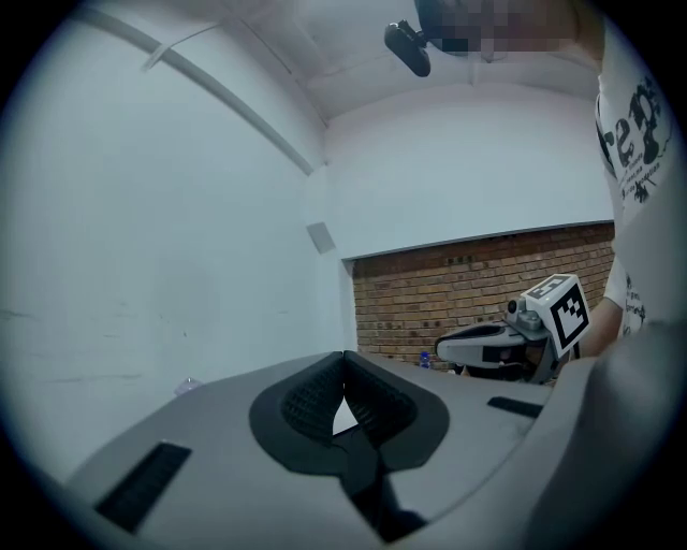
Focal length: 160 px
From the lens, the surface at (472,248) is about one hundred seven centimetres away.
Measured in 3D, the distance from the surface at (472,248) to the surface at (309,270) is one hundred twenty-nine centimetres.
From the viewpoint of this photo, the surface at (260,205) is eighty-four centimetres away.
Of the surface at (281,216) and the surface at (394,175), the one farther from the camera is the surface at (394,175).
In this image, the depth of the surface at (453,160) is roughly one hundred three centimetres.
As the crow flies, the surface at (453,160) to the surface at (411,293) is one hundred eighteen centimetres.
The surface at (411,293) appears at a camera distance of one hundred twenty-four centimetres.
